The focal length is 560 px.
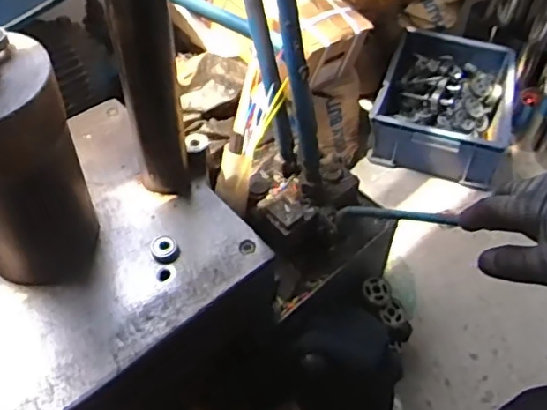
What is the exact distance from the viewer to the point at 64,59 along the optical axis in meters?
0.881

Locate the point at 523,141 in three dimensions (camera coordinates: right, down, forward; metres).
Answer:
(0.586, -0.158, 1.334)

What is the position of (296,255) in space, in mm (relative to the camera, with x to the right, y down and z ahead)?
(32, 68, 837)

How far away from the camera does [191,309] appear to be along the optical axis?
0.629 meters

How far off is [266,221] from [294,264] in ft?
0.247

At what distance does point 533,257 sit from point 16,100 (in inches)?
16.95

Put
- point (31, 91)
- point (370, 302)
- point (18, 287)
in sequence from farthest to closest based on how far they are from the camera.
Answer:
1. point (370, 302)
2. point (18, 287)
3. point (31, 91)

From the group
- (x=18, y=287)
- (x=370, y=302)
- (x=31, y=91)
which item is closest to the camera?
(x=31, y=91)

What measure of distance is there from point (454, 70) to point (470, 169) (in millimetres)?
268

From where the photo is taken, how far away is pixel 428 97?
1.336 m

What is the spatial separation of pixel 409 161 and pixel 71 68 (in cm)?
77.2

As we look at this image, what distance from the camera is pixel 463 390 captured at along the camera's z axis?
3.393 feet

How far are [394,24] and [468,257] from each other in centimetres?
65.9

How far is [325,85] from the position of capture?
3.825 feet

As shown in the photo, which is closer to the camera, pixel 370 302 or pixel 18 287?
pixel 18 287

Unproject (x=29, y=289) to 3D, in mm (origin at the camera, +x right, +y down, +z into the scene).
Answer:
(-279, 93, 642)

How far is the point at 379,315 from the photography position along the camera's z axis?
37.52 inches

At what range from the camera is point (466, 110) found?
1.308m

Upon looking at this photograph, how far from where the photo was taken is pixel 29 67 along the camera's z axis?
0.497m

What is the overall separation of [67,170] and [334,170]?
0.424 metres

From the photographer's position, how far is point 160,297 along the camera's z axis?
2.099 ft
